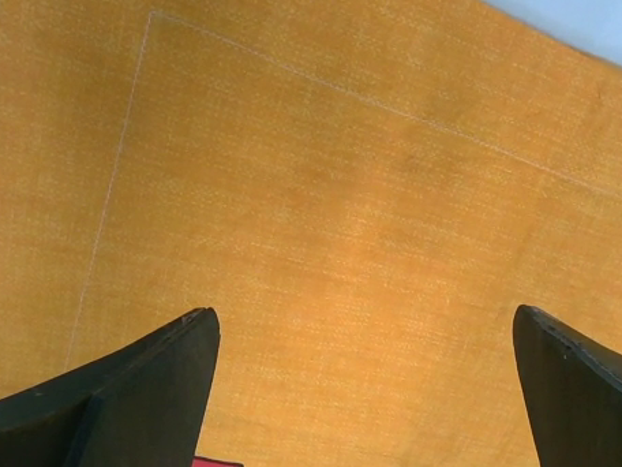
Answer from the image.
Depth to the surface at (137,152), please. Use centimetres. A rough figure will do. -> 21 centimetres
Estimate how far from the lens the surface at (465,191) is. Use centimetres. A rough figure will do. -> 23 centimetres
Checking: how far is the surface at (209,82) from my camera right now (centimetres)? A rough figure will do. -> 20 centimetres
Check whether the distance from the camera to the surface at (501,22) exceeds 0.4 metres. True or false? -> False
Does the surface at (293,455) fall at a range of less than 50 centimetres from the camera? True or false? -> True
